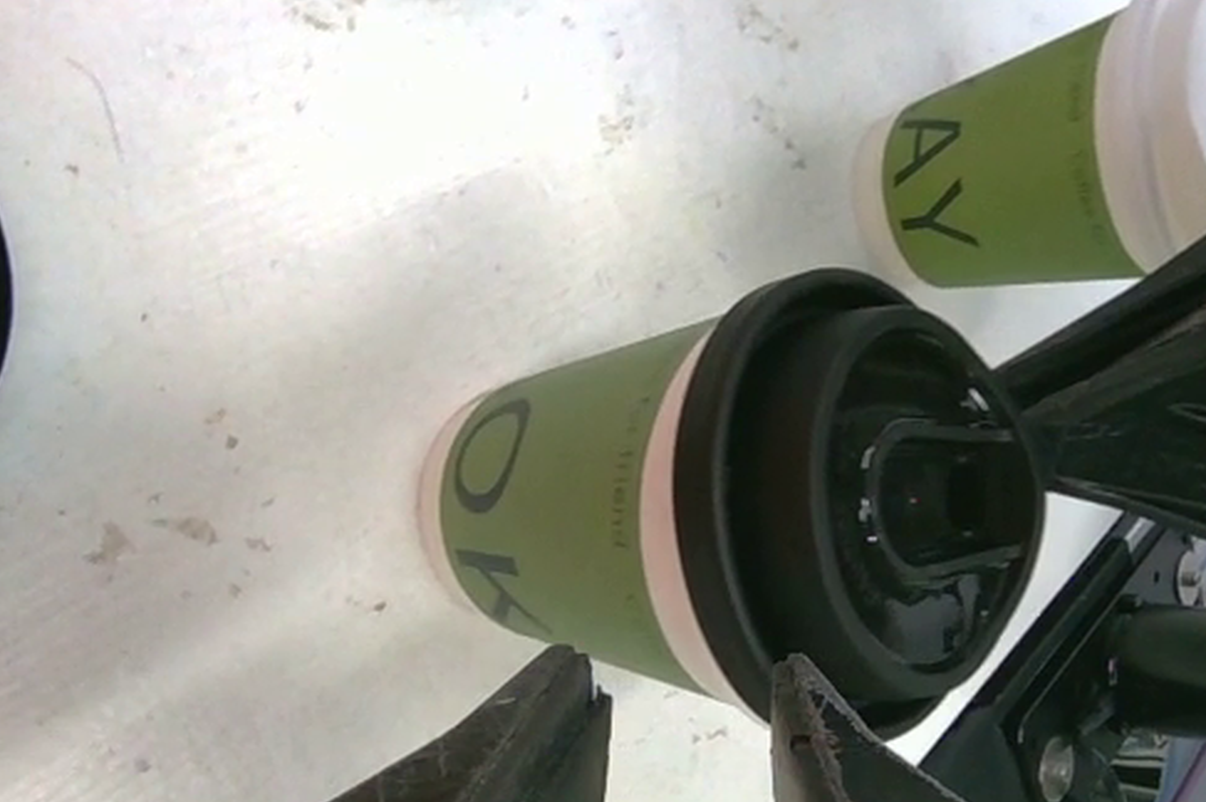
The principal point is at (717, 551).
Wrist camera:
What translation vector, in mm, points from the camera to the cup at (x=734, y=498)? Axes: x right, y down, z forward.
3, -9, 179
